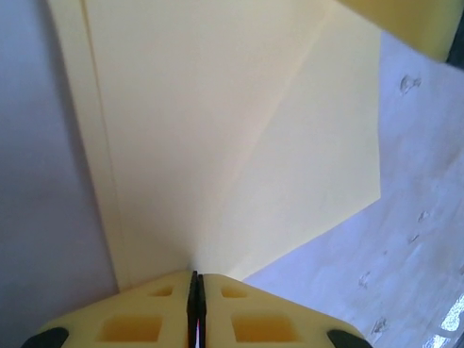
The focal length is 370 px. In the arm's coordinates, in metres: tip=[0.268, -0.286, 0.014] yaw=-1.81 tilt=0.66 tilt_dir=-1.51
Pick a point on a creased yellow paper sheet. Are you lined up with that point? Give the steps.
Creased yellow paper sheet: pixel (223, 79)
Spot straight below the gripper: (193, 288)
Offset right in the image ~ 0.007 m
Offset up in the image ~ 0.052 m
Image right, in the arm's axes = (cos(yaw), sin(yaw)) = (cos(-1.81), sin(-1.81)) = (-0.237, -0.972)
Image up, in the arm's axes = (-sin(yaw), cos(yaw)) = (0.972, -0.237)
Move = offset right * image right + offset up * image up = 0.007 * (-0.237, -0.972) + 0.052 * (0.972, -0.237) = (0.049, -0.019) m
New position = tip + move = (0.268, -0.286) + (0.049, -0.019) = (0.317, -0.305) m
Length of the move = sqrt(0.049**2 + (-0.019)**2) = 0.053 m
Lined up (within 0.02 m)? 0.053 >= 0.02, so no
